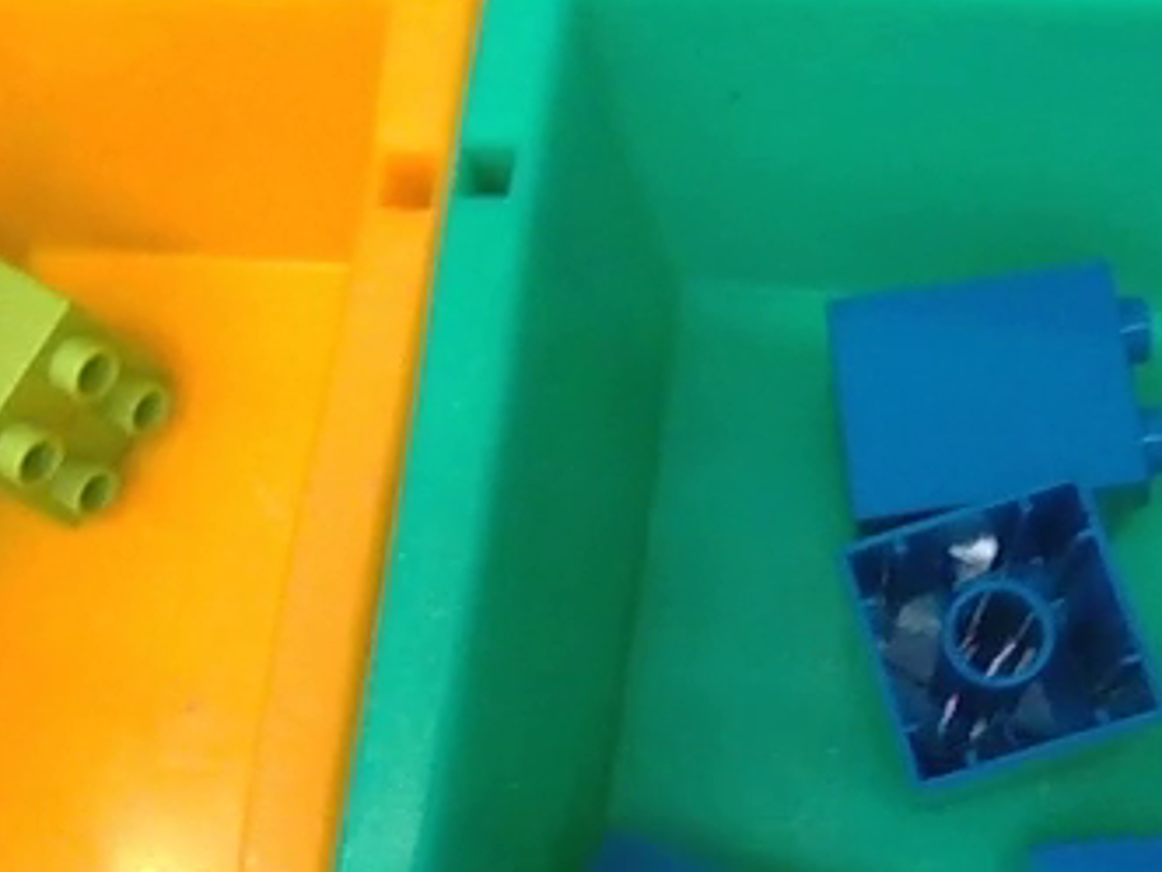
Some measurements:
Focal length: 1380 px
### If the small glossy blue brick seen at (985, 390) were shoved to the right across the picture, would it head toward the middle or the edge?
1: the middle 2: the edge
2

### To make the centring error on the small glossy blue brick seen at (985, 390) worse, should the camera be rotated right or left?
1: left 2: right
1

